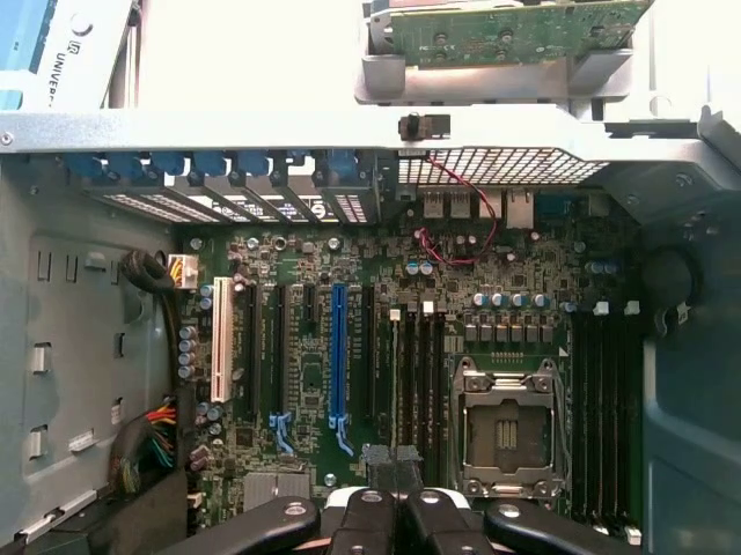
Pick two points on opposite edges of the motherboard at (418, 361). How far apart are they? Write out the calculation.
Physical size ≈ 31.6 cm
Opposite edges: (183, 365), (639, 358)
Size in pixels = √((639 - 183)² + (365 - 358)²) = 456 px
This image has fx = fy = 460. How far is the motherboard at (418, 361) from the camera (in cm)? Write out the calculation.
Distance = focal length × physical size / size in pixels = 460 × 31.6 / 456 = 31.9 cm
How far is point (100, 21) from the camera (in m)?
0.32
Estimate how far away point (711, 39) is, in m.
0.34
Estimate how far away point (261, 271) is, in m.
0.33
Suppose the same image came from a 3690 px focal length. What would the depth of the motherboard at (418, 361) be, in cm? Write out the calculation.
Distance = focal length × physical size / size in pixels = 3690 × 31.6 / 456 = 255.7 cm
